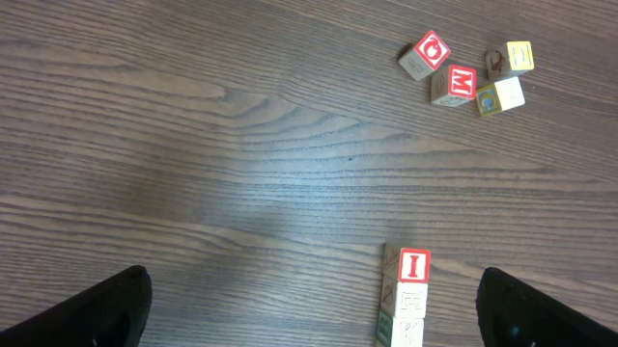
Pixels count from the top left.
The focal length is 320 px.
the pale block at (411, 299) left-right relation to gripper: Right
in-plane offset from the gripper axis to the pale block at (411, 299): 3.5 inches right; 5.8 inches down
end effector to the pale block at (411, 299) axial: 5.1 inches
